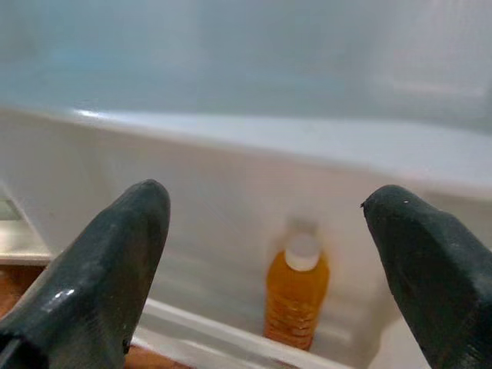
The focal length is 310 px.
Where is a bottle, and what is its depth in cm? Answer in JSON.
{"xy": [297, 277], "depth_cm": 28.2}
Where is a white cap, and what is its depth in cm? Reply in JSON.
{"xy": [303, 250], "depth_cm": 27.1}
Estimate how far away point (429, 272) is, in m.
0.069
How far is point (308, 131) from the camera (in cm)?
15.2
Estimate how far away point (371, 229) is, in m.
0.097
